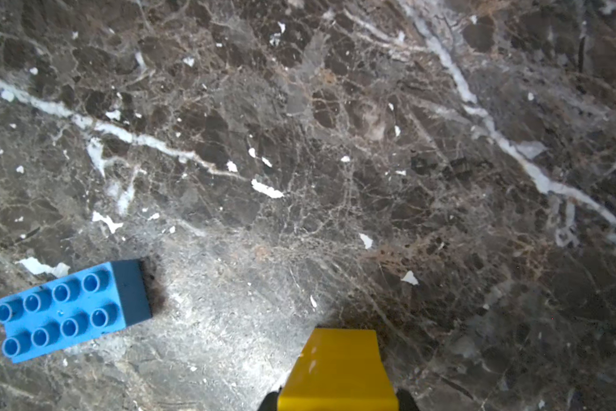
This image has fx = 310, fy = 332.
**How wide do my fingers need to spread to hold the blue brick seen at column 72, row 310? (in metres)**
Something like 0.031 m.

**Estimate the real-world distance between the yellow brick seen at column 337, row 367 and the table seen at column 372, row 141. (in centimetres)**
I get 10.3 cm.

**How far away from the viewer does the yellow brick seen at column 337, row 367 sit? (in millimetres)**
106 mm from the camera.

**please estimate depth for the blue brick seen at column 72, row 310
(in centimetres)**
I'd estimate 15.2 cm.

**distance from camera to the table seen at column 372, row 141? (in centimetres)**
Approximately 15.8 cm.

